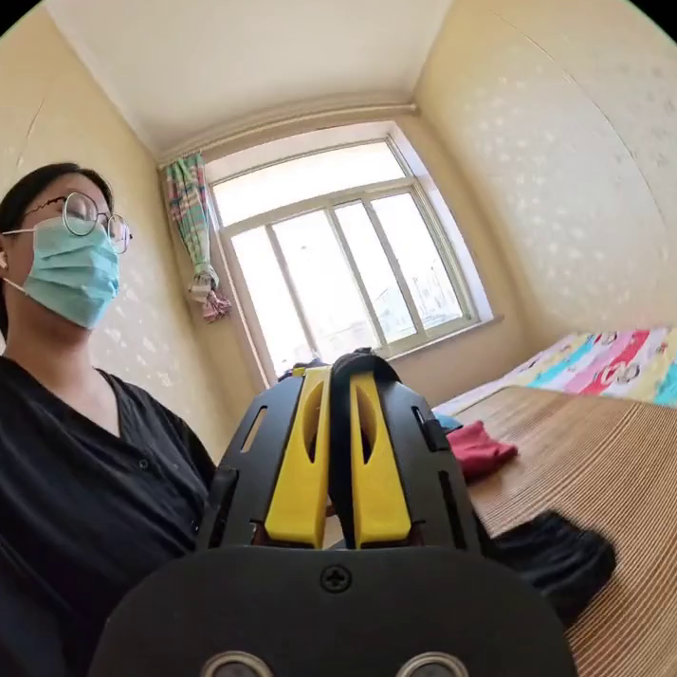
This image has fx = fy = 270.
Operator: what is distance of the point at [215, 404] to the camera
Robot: roughly 1.53 metres
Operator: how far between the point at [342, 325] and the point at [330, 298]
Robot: roughly 0.22 metres
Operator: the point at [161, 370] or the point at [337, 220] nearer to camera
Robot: the point at [161, 370]
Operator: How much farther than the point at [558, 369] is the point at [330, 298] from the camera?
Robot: roughly 0.92 metres
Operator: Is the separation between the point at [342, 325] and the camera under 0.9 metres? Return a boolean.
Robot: false
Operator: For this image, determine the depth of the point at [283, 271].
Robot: roughly 1.93 metres
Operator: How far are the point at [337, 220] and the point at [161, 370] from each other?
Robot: roughly 1.63 metres
